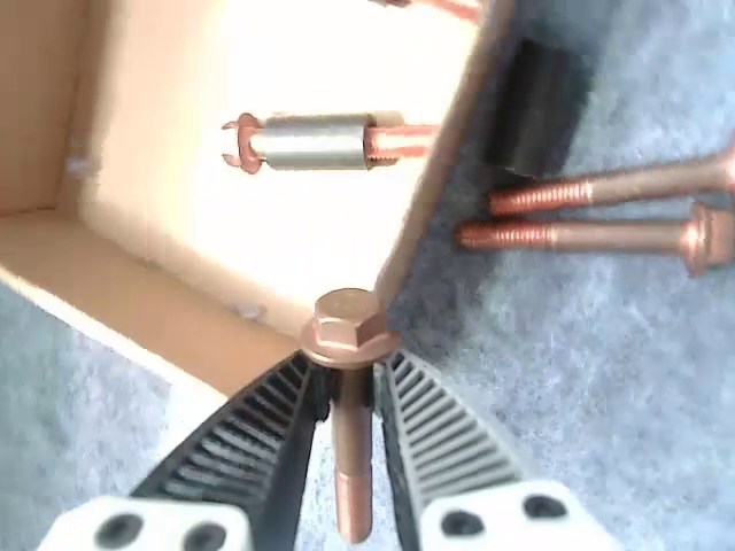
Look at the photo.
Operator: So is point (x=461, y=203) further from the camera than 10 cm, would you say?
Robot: Yes
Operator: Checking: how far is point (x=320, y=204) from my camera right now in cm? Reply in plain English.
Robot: About 19.0 cm.
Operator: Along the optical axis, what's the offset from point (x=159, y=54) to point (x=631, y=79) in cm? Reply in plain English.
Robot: Close to -4.6 cm.
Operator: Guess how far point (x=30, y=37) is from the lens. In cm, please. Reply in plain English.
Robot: Somewhere near 18.3 cm.
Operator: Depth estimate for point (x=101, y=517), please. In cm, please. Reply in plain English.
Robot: That's 7.2 cm.
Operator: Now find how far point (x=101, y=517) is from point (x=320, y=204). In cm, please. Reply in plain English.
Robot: Roughly 13.4 cm in a straight line.
